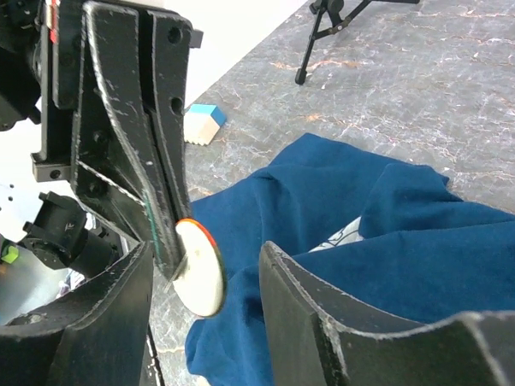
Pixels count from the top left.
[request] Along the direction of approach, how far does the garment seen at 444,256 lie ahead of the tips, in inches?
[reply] 2.3 in
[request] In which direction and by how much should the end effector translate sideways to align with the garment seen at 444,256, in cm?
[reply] 17.3 cm to the right
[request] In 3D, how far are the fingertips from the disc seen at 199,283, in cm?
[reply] 1.7 cm
